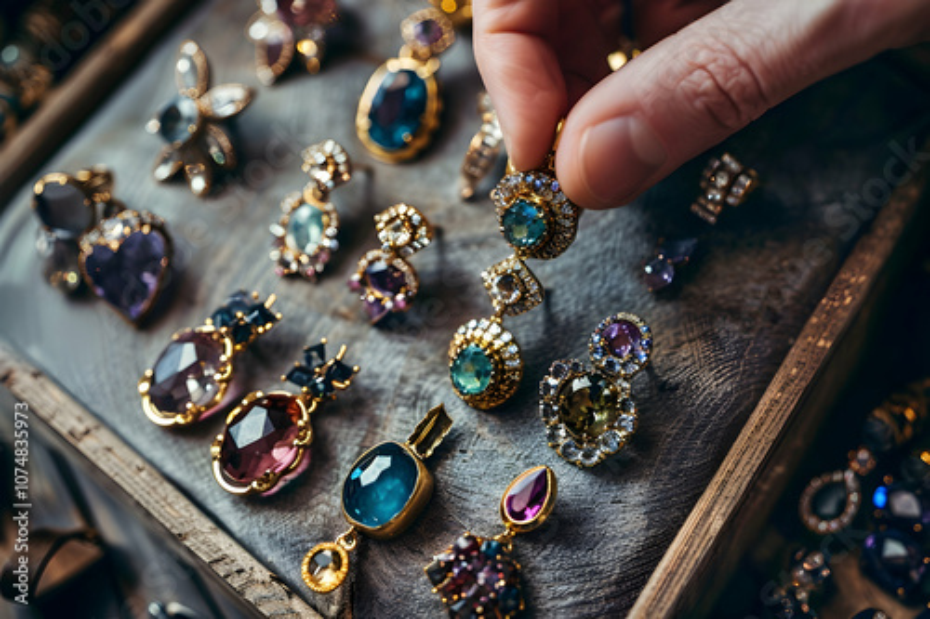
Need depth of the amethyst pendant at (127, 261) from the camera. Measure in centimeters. 25.1 centimeters
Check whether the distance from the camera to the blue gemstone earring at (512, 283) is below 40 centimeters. yes
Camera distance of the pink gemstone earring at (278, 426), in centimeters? 22.8 centimeters
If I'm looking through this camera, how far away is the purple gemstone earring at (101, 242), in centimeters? 25.3 centimeters
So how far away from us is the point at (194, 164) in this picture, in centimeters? 26.4 centimeters
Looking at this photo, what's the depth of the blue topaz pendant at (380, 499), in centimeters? 21.5 centimeters
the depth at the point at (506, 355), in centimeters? 22.3 centimeters
